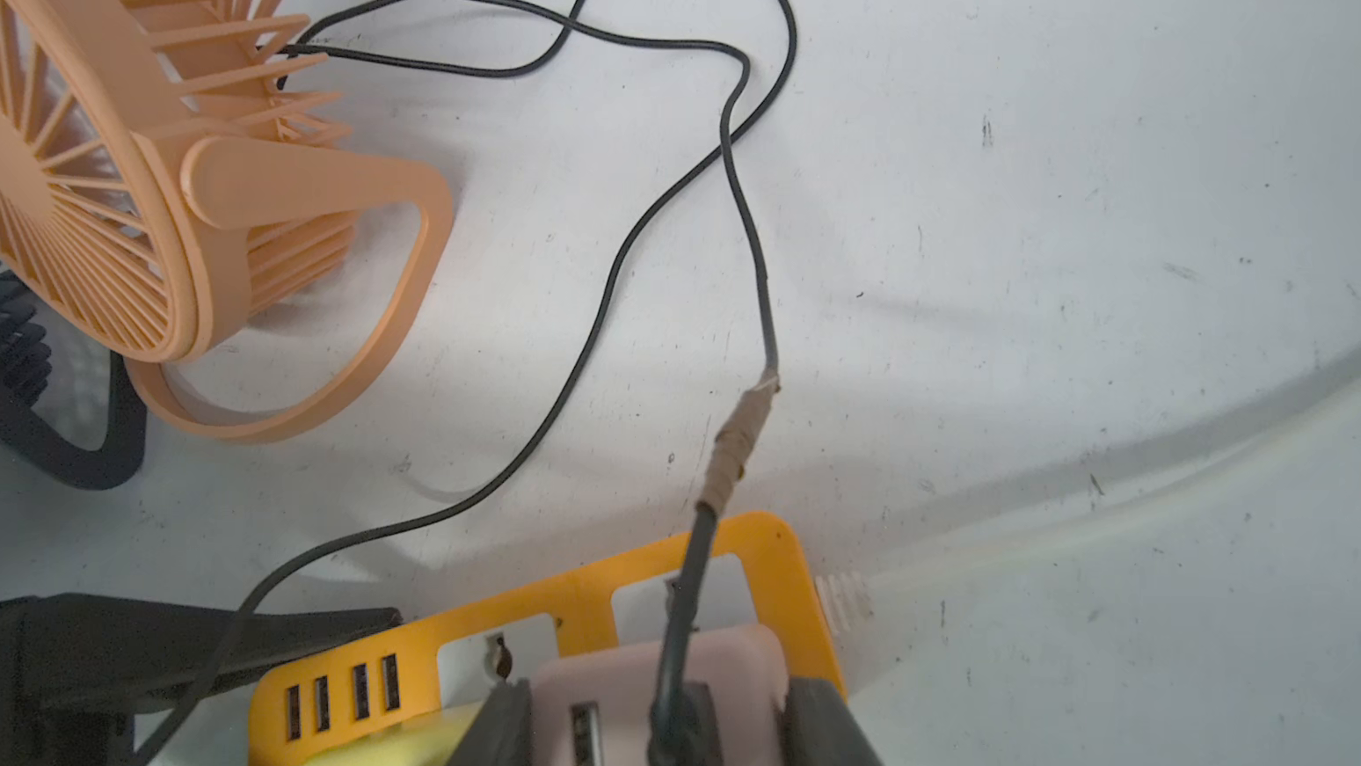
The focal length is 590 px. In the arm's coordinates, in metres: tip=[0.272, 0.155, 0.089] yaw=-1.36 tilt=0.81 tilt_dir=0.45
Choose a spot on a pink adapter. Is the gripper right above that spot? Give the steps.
Pink adapter: at (739, 729)
Spot straight below the gripper: (643, 704)
Gap right in the image ≈ 0.016 m
Gap up in the image ≈ 0.000 m
Image right, in the arm's axes = (cos(yaw), sin(yaw)) = (cos(-1.36), sin(-1.36)) = (0.209, -0.978)
Image up, in the arm's axes = (-sin(yaw), cos(yaw)) = (0.978, 0.209)
Move = gap right × image right + gap up × image up = 0.016 × (0.209, -0.978) + 0.000 × (0.978, 0.209) = (0.003, -0.016) m
New position = tip + move = (0.272, 0.155) + (0.003, -0.016) = (0.275, 0.139) m
Length of the move = √(0.003² + (-0.016)²) = 0.016 m
Lined up (within 0.02 m)? 0.016 < 0.02, so yes
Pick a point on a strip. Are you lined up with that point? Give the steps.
Strip: at (585, 593)
Spot straight below the gripper: (643, 704)
Gap right in the image ≈ -0.026 m
Gap up in the image ≈ 0.013 m
Image right, in the arm's axes = (cos(yaw), sin(yaw)) = (cos(-1.36), sin(-1.36)) = (0.209, -0.978)
Image up, in the arm's axes = (-sin(yaw), cos(yaw)) = (0.978, 0.209)
Move = gap right × image right + gap up × image up = -0.026 × (0.209, -0.978) + 0.013 × (0.978, 0.209) = (0.007, 0.028) m
New position = tip + move = (0.272, 0.155) + (0.007, 0.028) = (0.279, 0.183) m
Length of the move = √(0.007² + 0.028²) = 0.029 m
Lined up (within 0.02 m)? 0.029 ≥ 0.02, so no
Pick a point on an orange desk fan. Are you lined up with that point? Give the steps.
Orange desk fan: at (10, 91)
Spot straight below the gripper: (643, 704)
Gap right in the image ≈ -0.147 m
Gap up in the image ≈ 0.117 m
Image right, in the arm's axes = (cos(yaw), sin(yaw)) = (cos(-1.36), sin(-1.36)) = (0.209, -0.978)
Image up, in the arm's axes = (-sin(yaw), cos(yaw)) = (0.978, 0.209)
Move = gap right × image right + gap up × image up = -0.147 × (0.209, -0.978) + 0.117 × (0.978, 0.209) = (0.084, 0.168) m
New position = tip + move = (0.272, 0.155) + (0.084, 0.168) = (0.356, 0.323) m
Length of the move = √(0.084² + 0.168²) = 0.188 m
Lined up (within 0.02 m)? 0.188 ≥ 0.02, so no
